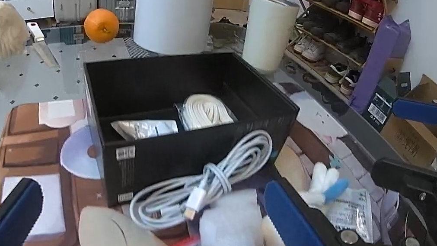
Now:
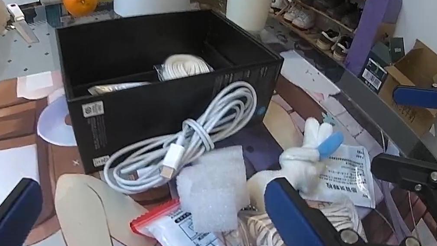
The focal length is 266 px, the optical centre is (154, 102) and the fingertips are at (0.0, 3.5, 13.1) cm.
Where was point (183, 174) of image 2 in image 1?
[205, 217]
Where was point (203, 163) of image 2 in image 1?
[222, 205]
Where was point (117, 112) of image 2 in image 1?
[145, 154]
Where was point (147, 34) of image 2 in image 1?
[171, 74]
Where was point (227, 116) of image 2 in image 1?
[244, 161]
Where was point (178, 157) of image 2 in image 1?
[200, 200]
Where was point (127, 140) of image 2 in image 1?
[151, 179]
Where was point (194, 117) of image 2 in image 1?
[215, 161]
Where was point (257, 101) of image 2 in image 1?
[272, 147]
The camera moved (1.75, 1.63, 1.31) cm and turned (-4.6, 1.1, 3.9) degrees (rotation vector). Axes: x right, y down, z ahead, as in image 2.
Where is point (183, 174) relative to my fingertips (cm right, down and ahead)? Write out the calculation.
Match in image 1: (205, 217)
Lens distortion: too large to triangulate
Depth by eye: about 14.6 cm
Right of the camera: about 1.7 cm
Down from the camera: about 4.1 cm
From the fingertips = (right, down, depth) - fingertips = (1.7, 4.1, 14.6) - (0.0, 3.5, 13.1) = (1.7, 0.6, 1.5) cm
Is that point where the fingertips would close? maybe
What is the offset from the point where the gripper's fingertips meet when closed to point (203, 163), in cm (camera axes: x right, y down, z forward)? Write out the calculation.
Match in image 1: (222, 205)
Lens distortion: too large to triangulate
Depth by eye: about 16.8 cm
Right of the camera = (x - centre x) * depth / focal length = (203 - 154) * 16.8 / 266 = 3.1 cm
Down from the camera = (y - centre y) * depth / focal length = (163 - 102) * 16.8 / 266 = 3.9 cm
From the fingertips = (right, down, depth) - fingertips = (3.1, 3.9, 16.8) - (0.0, 3.5, 13.1) = (3.1, 0.4, 3.7) cm
Is that point where the fingertips would close? no
